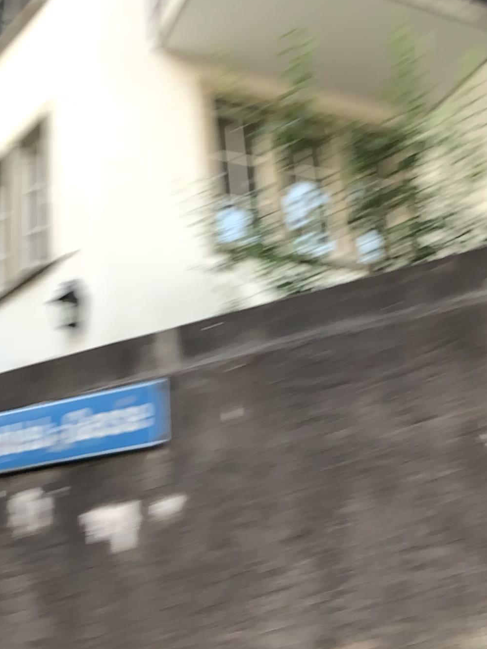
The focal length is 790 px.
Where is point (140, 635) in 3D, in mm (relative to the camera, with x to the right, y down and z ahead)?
(-285, 862, 2191)

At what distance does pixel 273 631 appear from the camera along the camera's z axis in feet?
6.71

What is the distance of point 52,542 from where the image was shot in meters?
2.41

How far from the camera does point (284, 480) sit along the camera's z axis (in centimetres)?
218

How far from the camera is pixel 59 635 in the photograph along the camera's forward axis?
2.29 metres

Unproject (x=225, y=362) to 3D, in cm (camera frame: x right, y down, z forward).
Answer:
(-5, 11, 238)

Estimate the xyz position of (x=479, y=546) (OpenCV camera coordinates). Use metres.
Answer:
(0.56, 0.53, 1.92)

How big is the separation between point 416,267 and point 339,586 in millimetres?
898

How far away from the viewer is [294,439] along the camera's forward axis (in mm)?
2213

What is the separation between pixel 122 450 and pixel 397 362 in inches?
34.4

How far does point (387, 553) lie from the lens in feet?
6.57

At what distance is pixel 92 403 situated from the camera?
8.21 feet

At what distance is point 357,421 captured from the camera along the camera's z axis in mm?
2161

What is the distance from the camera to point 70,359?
2634 mm

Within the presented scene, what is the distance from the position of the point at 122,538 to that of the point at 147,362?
54 centimetres
